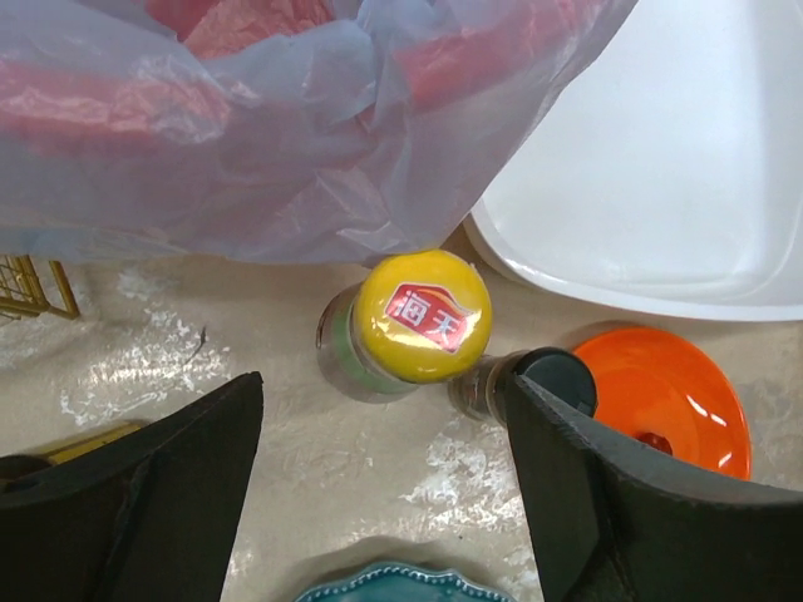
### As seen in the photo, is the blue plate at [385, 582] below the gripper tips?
Yes.

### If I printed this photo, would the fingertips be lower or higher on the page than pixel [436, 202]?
Lower.

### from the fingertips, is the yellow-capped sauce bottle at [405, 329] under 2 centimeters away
No.

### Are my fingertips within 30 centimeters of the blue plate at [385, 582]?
Yes.

